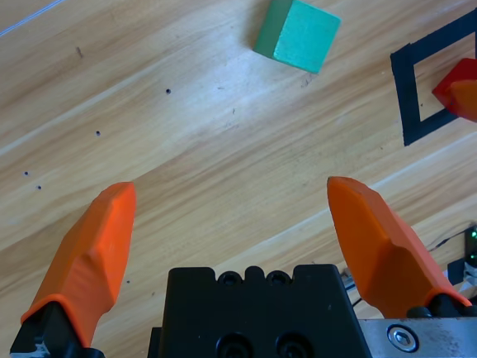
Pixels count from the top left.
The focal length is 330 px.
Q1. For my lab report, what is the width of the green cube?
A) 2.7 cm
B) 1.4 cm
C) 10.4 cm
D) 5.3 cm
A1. D) 5.3 cm

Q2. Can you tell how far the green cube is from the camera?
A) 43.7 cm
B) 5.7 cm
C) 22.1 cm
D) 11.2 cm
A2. C) 22.1 cm

